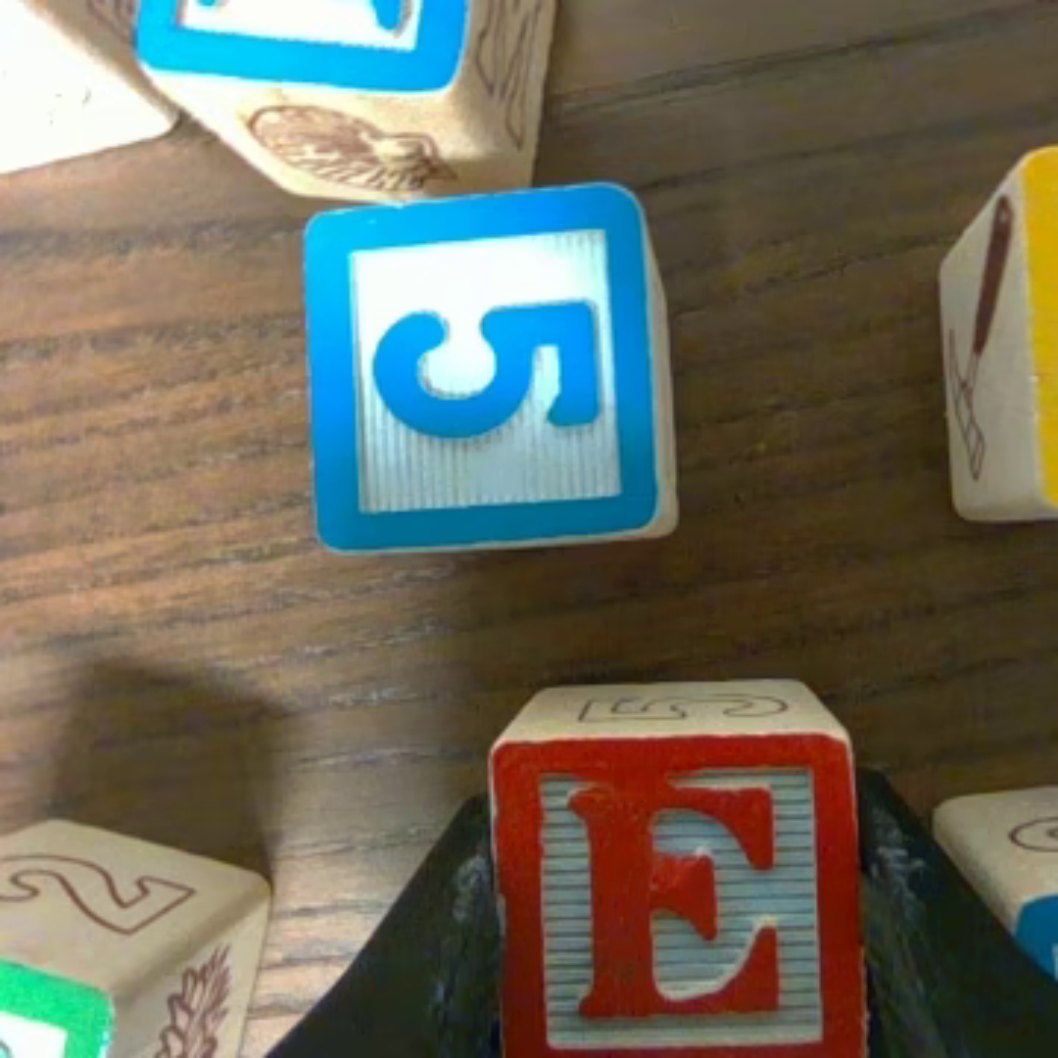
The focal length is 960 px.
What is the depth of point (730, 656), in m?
0.11
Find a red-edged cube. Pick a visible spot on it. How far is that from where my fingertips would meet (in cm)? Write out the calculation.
Where the fingertips would meet: at (646, 874), depth ≈ 9.5 cm
Red-edged cube: at (668, 783), depth ≈ 7.8 cm
Ahead = object depth - fingertip depth = 7.8 - 9.5 = -1.7 cm
Right of the fingertips ≈ 0.2 cm
Down from the fingertips ≈ -1.4 cm
Distance = √(ahead² + right² + down²) = √((-1.7)² + 0.2² + (-1.4)²) = 2.2 cm
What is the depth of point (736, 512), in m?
0.11
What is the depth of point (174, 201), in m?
0.12
